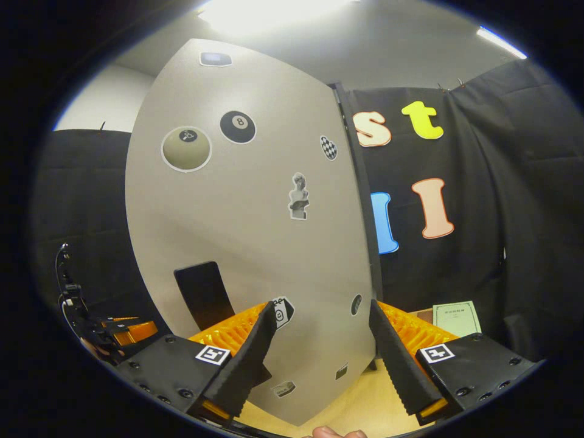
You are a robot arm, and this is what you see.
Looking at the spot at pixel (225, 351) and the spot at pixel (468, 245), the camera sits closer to the spot at pixel (225, 351).
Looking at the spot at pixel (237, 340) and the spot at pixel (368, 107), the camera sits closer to the spot at pixel (237, 340).
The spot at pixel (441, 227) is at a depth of 67.5 centimetres.
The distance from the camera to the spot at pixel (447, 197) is 66.3 centimetres.
